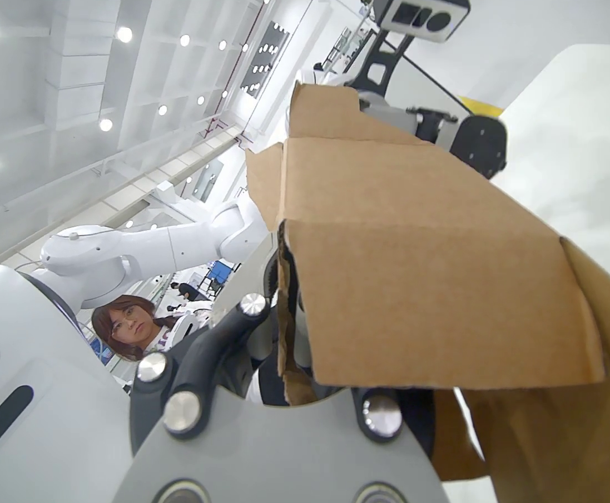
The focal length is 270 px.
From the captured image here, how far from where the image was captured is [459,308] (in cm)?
6.8

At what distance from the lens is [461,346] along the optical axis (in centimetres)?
6.5

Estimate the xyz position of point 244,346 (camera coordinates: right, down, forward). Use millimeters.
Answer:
(-19, 29, 83)

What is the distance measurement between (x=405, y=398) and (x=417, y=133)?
8.56 inches

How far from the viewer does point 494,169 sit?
7.49 inches

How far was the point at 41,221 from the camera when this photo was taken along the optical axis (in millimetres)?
4051

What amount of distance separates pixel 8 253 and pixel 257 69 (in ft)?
19.508

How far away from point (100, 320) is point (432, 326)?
1.122 m

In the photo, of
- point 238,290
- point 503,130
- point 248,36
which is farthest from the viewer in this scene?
point 248,36

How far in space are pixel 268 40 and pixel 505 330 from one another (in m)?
7.361

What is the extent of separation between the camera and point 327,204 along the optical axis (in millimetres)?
88

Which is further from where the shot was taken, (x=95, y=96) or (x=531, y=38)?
(x=95, y=96)

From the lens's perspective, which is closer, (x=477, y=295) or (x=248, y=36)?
(x=477, y=295)

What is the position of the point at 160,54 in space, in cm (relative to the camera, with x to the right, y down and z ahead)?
(-262.1, -355.2, 424.4)

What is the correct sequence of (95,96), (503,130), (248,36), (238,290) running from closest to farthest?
(238,290), (503,130), (95,96), (248,36)

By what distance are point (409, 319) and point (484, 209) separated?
2.09 inches

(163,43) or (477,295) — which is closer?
(477,295)

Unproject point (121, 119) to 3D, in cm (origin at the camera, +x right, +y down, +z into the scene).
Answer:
(-332.7, -237.5, 435.8)

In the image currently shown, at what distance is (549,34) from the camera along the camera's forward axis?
102.3cm

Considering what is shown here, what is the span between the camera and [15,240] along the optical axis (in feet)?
12.381

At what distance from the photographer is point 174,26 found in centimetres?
405.4

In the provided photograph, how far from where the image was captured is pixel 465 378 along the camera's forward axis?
0.062 metres

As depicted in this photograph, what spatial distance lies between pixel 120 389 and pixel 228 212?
0.336m
